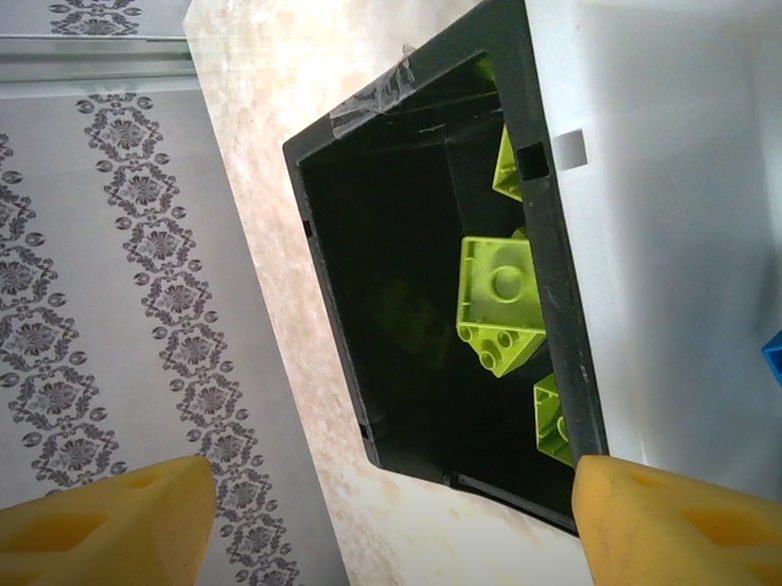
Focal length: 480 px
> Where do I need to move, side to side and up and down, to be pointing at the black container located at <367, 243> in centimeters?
1.0 centimetres to the left and 0.5 centimetres up.
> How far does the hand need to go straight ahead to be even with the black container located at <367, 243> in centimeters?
12.4 centimetres.
